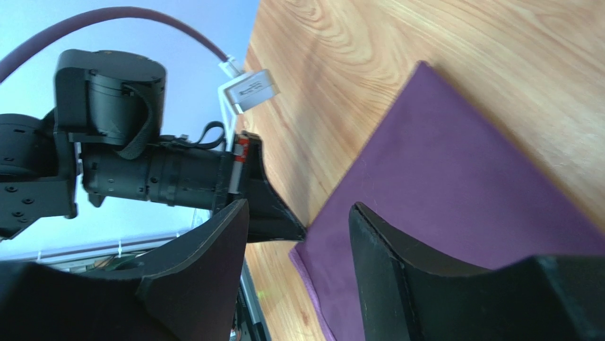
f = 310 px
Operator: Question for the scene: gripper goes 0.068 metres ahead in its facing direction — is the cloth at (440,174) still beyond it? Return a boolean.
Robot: False
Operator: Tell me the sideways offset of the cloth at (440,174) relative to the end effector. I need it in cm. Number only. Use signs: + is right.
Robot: +9.0
